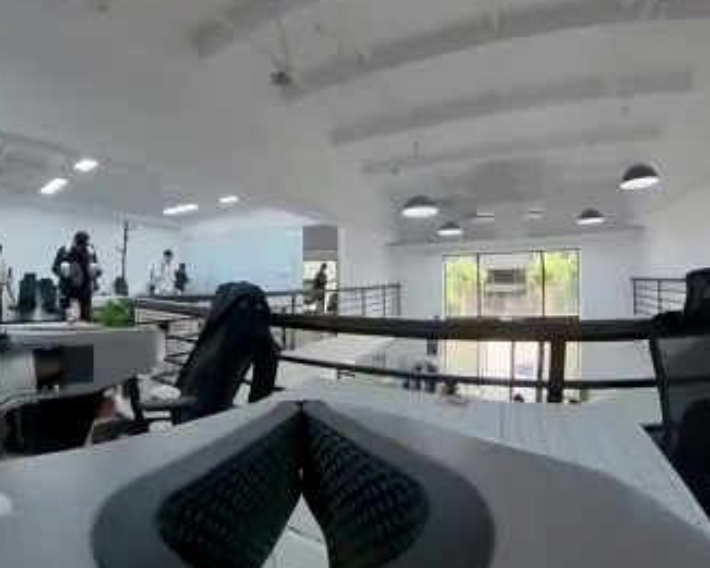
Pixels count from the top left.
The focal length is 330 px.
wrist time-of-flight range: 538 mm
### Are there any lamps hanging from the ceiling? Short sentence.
Yes, several dome-shaped lamps hang from the ceiling.

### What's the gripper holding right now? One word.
Nothing

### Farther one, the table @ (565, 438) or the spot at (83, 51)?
Probably the spot at (83, 51).

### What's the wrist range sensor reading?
538 mm

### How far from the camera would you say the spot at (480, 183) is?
It's 5.80m away.

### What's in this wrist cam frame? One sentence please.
A bright, white-walled upper-floor office with desks, dark chairs, a dark railing and a few people in the background, with two dark textured gripper fingers in the foreground.

